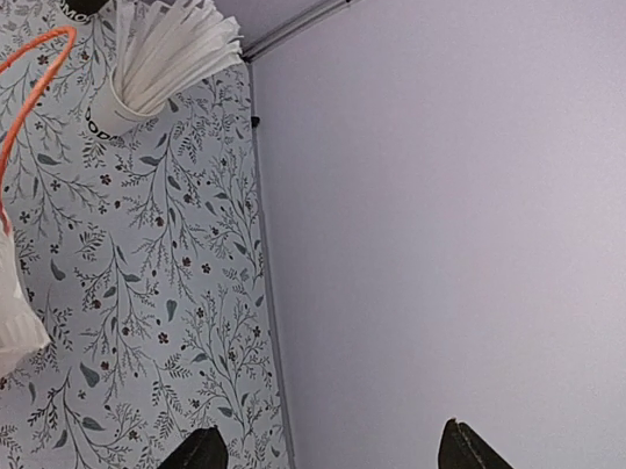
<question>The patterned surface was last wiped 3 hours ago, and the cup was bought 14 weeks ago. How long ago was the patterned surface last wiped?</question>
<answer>3 hours ago</answer>
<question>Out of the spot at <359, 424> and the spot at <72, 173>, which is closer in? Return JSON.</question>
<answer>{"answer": "spot at <72, 173>"}</answer>
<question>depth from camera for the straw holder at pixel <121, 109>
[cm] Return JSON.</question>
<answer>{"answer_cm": 43.0}</answer>
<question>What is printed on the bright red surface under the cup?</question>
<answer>It's pale, not red, with a leafy plant print.</answer>
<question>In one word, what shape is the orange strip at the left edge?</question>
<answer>Curved</answer>
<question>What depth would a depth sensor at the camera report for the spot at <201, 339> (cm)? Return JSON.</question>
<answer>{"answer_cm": 56.6}</answer>
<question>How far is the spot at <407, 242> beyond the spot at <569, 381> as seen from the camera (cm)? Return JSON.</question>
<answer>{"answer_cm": 17.7}</answer>
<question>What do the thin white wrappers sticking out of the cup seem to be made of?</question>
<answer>They seem to be made of thin paper or plastic.</answer>
